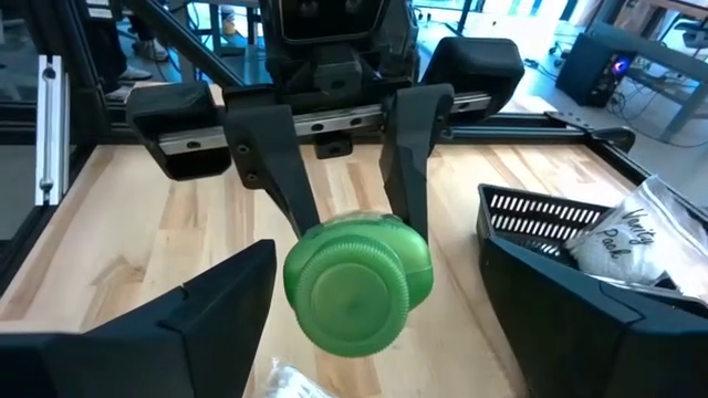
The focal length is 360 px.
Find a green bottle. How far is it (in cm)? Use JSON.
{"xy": [357, 272], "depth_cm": 6.9}
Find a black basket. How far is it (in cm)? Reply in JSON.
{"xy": [537, 220], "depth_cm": 38.5}
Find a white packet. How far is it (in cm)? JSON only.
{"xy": [643, 247], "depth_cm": 30.8}
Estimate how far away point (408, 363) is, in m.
0.272
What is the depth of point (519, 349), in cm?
8.8
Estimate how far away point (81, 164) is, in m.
0.399
